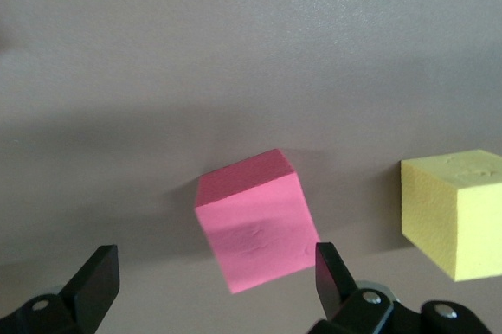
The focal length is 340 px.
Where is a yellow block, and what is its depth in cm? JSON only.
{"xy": [462, 208], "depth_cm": 19.6}
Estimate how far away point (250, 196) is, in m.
0.186
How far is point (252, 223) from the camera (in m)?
0.188
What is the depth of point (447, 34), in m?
0.232
